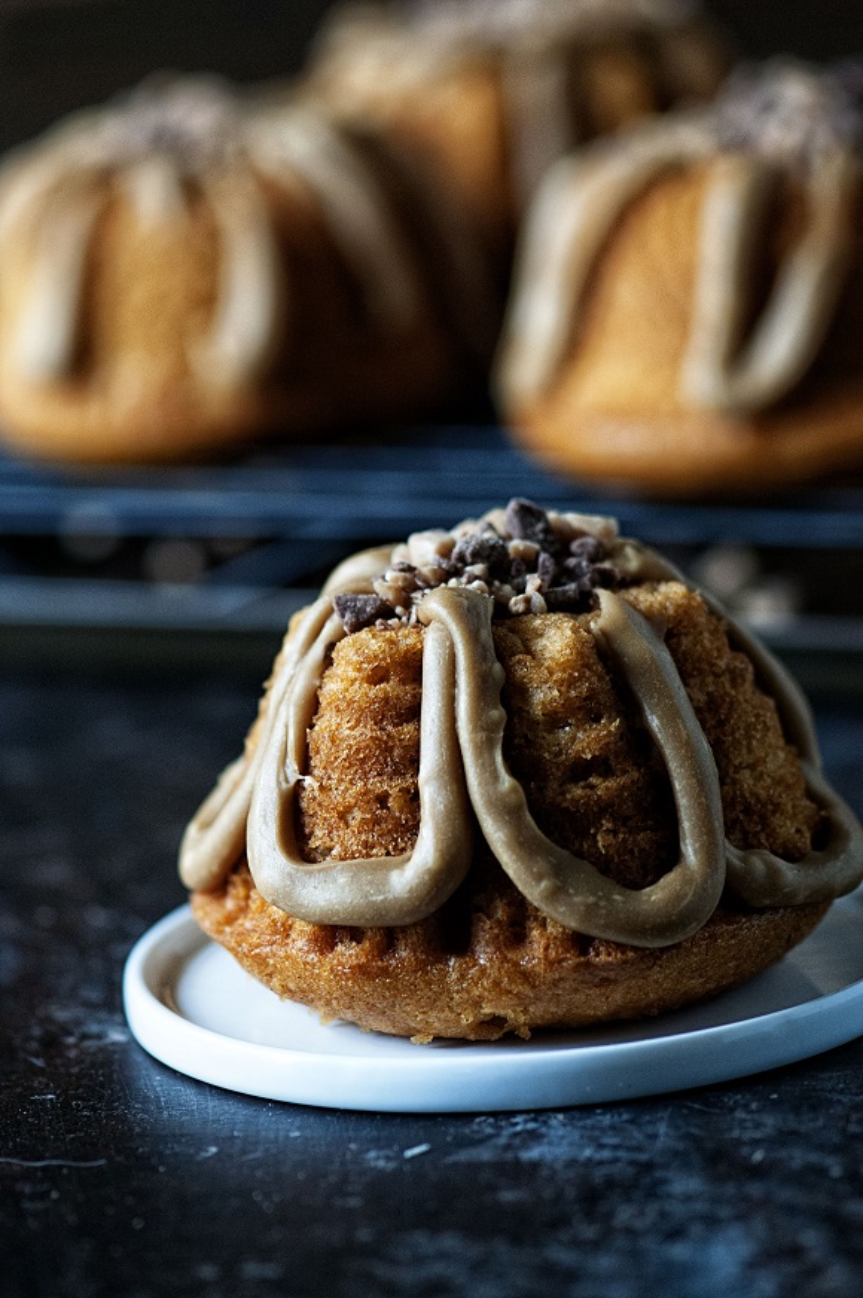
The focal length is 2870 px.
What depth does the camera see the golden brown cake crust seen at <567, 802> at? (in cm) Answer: That's 41.1 centimetres.
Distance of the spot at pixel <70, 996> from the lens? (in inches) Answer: Its depth is about 18.9 inches.
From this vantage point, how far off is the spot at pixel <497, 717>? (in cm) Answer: The spot at pixel <497, 717> sits about 40.9 centimetres away.
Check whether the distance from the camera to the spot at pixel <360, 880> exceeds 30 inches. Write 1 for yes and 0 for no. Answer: 0
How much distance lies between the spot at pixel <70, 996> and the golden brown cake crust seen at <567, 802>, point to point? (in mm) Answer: That's roughly 112 millimetres.
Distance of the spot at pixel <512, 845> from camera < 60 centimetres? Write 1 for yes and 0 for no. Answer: 1
